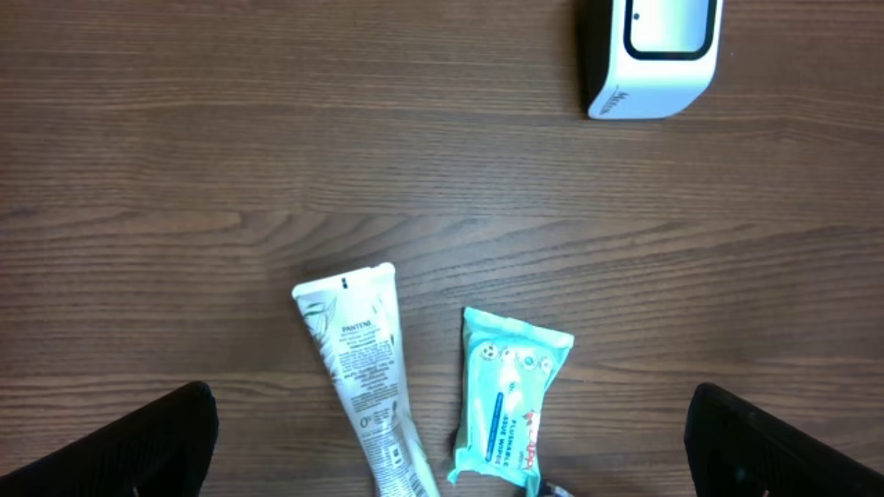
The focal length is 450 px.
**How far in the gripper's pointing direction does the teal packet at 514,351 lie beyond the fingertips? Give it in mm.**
205 millimetres

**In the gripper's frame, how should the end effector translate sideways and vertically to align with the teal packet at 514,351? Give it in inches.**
2.2 inches to the right, then 5.9 inches down

